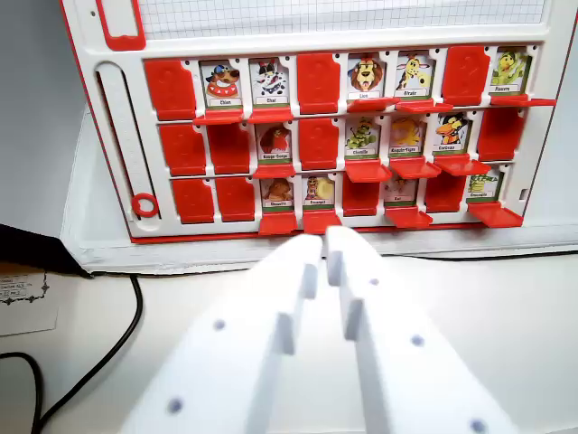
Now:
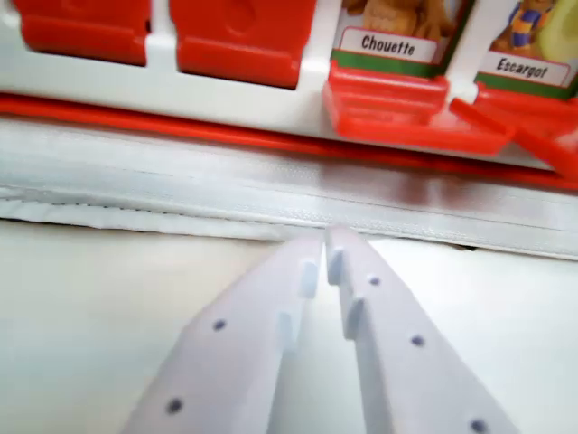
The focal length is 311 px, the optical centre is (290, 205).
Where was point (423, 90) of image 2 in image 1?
[288, 214]
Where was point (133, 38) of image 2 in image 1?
[210, 217]
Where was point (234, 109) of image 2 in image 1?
[238, 228]
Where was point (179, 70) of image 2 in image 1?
[222, 222]
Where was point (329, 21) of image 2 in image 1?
[259, 202]
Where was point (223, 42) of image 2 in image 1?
[233, 213]
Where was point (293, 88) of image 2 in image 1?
[253, 220]
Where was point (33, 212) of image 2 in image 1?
[179, 271]
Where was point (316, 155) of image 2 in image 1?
[266, 236]
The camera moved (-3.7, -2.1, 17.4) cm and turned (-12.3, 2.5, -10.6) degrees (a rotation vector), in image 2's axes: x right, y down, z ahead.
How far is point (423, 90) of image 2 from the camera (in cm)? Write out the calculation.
In image 1: (288, 214)
Lens distortion: small
With the camera's turn undone = (288, 214) rotated by (12.3, -2.5, 10.6) degrees = (279, 145)
Disparity in x = 279 - 423 = -144 px
Pixels from centre = 279 - 290 = -11 px
Depth = (focal length · move right - pixels from centre · move ahead) / disparity = (311 · (-3.7) - (-11) · 17.4) / (-144) = (-1150.7 - (-191.4)) / (-144) = -959.3 / (-144) = 6.7 cm
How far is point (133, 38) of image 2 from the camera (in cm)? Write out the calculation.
In image 1: (210, 217)
Lens distortion: small
With the camera's turn undone = (210, 217) rotated by (12.3, -2.5, 10.6) degrees = (199, 133)
Disparity in y = 133 - 38 = 95 px
Pixels from centre = 133 - 205 = -72 px
Depth = (focal length · move down - pixels from centre · move ahead) / disparity = (311 · (-2.1) - (-72) · 17.4) / 95 = (-653.1 - (-1252.8)) / 95 = 599.7 / 95 = 6.3 cm
